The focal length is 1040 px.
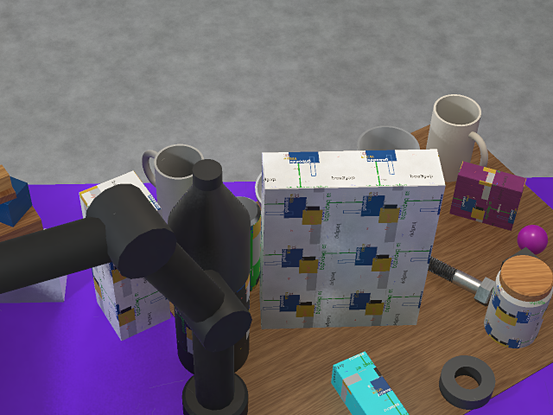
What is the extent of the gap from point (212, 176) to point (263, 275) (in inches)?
8.45

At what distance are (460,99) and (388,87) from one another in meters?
1.47

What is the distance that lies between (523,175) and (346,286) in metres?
1.56

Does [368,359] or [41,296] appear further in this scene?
[41,296]

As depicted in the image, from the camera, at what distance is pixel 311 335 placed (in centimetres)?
128.6

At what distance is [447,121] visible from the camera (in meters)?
1.47

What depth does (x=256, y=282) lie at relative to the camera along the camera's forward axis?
1323 millimetres

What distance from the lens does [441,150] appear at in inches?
56.46

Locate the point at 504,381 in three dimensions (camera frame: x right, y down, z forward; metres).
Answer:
(0.274, 0.209, 1.247)

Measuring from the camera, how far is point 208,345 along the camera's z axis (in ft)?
3.44

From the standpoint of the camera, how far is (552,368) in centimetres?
126.4

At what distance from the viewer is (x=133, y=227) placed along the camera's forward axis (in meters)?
0.88

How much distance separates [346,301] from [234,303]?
24.7 cm

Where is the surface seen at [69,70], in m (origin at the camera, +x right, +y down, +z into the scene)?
(-0.584, -0.386, 2.916)

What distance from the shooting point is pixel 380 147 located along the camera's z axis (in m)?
1.43

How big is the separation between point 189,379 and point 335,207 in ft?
0.88

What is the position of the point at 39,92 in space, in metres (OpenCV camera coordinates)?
(-0.653, -0.315, 2.849)

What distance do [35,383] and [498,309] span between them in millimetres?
560

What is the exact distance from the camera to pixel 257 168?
2.67 metres
